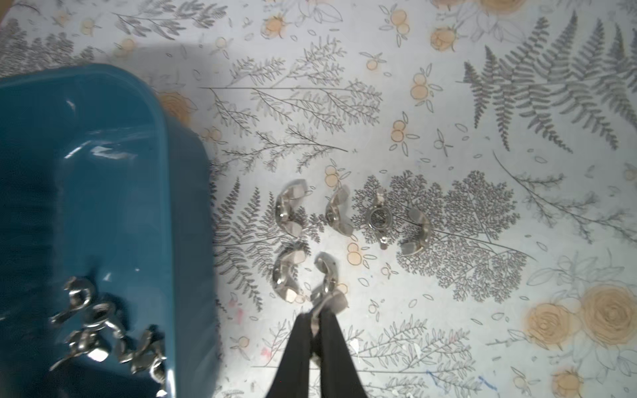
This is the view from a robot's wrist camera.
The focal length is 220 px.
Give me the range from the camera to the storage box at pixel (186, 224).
around 0.14 m
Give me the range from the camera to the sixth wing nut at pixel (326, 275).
around 0.17 m
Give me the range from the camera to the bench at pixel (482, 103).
around 0.17 m
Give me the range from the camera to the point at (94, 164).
around 0.20 m
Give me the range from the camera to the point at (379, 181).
around 0.18 m
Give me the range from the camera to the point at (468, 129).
around 0.17 m
